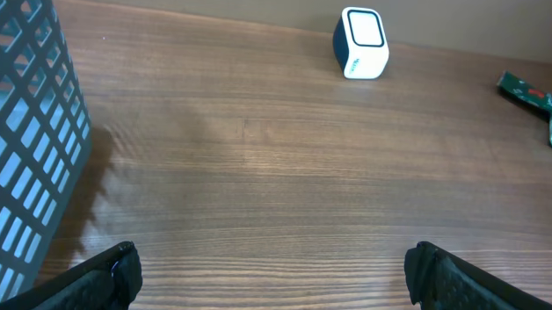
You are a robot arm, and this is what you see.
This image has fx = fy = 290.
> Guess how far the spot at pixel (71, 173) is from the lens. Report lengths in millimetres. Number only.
327
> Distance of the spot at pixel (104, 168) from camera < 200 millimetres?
no
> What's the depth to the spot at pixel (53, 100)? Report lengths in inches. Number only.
10.5
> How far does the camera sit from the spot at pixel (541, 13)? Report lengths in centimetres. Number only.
65.6
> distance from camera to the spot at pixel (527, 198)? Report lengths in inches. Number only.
19.4
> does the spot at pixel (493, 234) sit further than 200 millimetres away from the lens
yes
